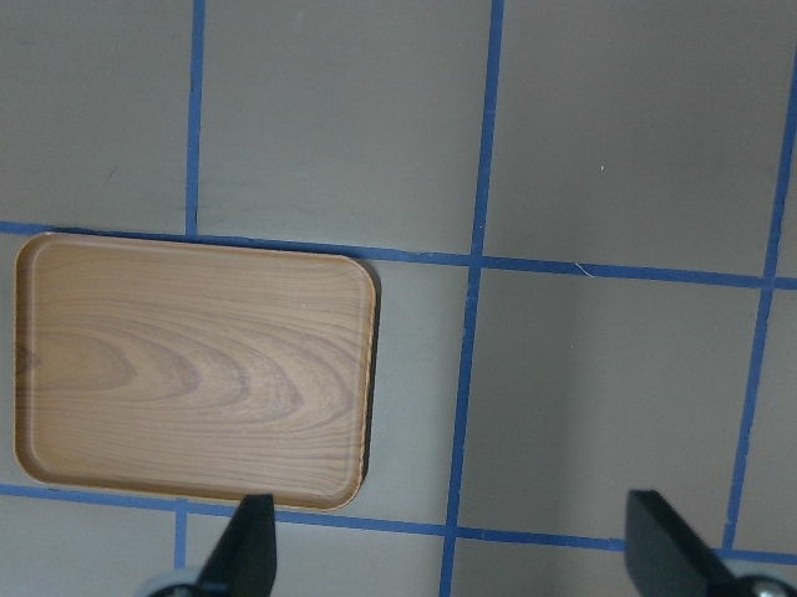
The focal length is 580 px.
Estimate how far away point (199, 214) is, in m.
0.491
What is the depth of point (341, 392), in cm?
50.1
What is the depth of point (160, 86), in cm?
48.1
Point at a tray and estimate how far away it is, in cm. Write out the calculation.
Position in the image: (187, 370)
Endpoints: (17, 356), (369, 385)
Size in pixels = sqrt((369 - 17)^2 + (385 - 356)^2) = 353 px
Physical size: about 31.1 cm
Depth = focal length * physical size / size in pixels = 580 * 31.1 / 353 = 51.1 cm
